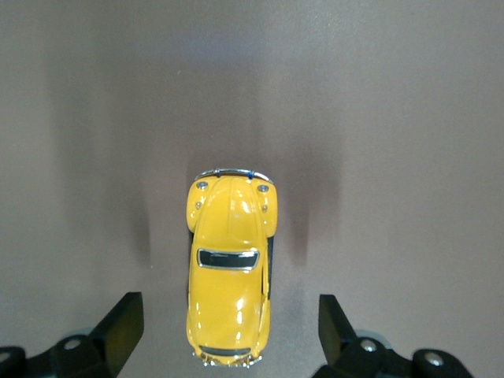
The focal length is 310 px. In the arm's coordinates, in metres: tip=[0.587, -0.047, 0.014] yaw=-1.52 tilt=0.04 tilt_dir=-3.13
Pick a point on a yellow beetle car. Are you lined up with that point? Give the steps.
Yellow beetle car: at (231, 214)
Going straight down, the gripper lands at: (233, 301)
Offset right in the image: about 0.001 m
Offset up in the image: about 0.051 m
Image right, in the arm's axes = (cos(yaw), sin(yaw)) = (cos(-1.52), sin(-1.52)) = (0.051, -0.999)
Image up, in the arm's axes = (-sin(yaw), cos(yaw)) = (0.999, 0.051)
Move = offset right * image right + offset up * image up = 0.001 * (0.051, -0.999) + 0.051 * (0.999, 0.051) = (0.051, 0.002) m
Goal = tip + move = (0.587, -0.047) + (0.051, 0.002) = (0.638, -0.045) m
Distance to move = sqrt(0.051^2 + 0.002^2) = 0.051 m
Lined up (within 0.02 m)? 0.051 >= 0.02, so no
